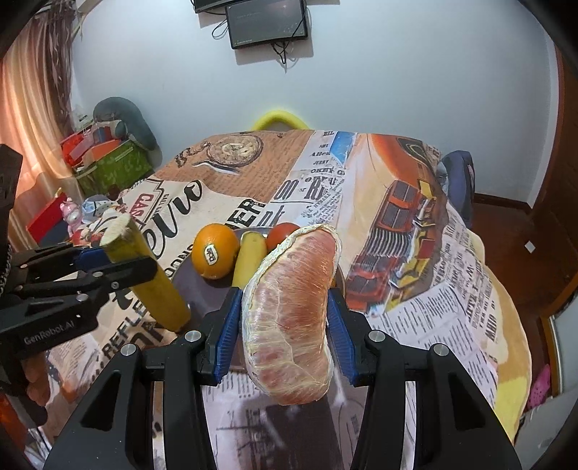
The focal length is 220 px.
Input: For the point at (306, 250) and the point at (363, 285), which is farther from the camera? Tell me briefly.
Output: The point at (363, 285), by depth.
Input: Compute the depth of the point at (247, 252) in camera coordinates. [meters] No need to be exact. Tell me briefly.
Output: About 0.24 metres.
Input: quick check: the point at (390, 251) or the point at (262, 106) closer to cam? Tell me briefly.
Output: The point at (390, 251) is the nearer one.
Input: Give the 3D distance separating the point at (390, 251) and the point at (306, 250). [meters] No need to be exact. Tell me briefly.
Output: roughly 0.18 metres
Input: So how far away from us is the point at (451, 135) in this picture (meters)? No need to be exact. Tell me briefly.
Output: Somewhere near 0.93 metres.
